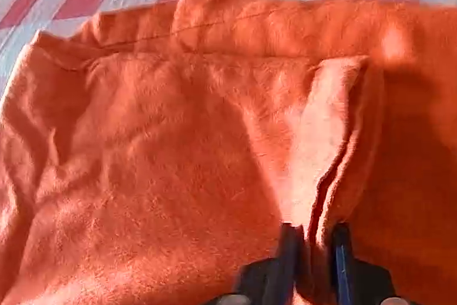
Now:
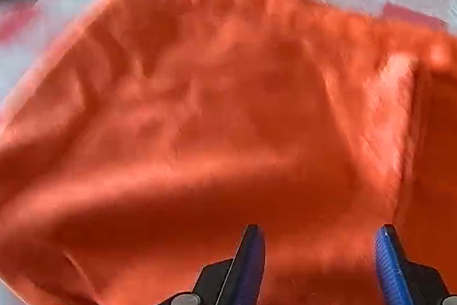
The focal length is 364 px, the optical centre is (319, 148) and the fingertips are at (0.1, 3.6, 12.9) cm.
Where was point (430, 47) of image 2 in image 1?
[379, 36]
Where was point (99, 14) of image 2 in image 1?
[15, 87]
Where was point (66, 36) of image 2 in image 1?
out of view
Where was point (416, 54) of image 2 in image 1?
[359, 52]
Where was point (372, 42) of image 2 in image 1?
[298, 47]
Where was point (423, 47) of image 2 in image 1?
[370, 39]
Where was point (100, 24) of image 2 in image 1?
[12, 103]
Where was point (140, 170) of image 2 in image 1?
[71, 283]
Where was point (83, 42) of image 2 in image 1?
[2, 129]
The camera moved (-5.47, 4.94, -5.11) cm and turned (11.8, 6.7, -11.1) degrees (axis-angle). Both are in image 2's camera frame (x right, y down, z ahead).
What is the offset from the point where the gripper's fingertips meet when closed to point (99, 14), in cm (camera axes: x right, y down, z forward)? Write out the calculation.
Match in image 1: (15, 87)
Lens distortion: too large to triangulate
Estimated depth ~ 20.8 cm
Right of the camera ~ -15.4 cm
Down from the camera ~ -9.4 cm
Offset = (right, down, depth) - fingertips = (-15.4, -9.4, 20.8) - (0.1, 3.6, 12.9) = (-15.5, -13.0, 7.9) cm
Is that point where the fingertips would close? no
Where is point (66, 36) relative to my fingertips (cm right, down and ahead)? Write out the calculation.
Match in image 1: out of view, so can't triangulate
Estimated depth ~ 19.6 cm
Right of the camera ~ -17.3 cm
Down from the camera ~ -7.7 cm
Offset = (right, down, depth) - fingertips = (-17.3, -7.7, 19.6) - (0.1, 3.6, 12.9) = (-17.4, -11.3, 6.7) cm
Is that point where the fingertips would close? no
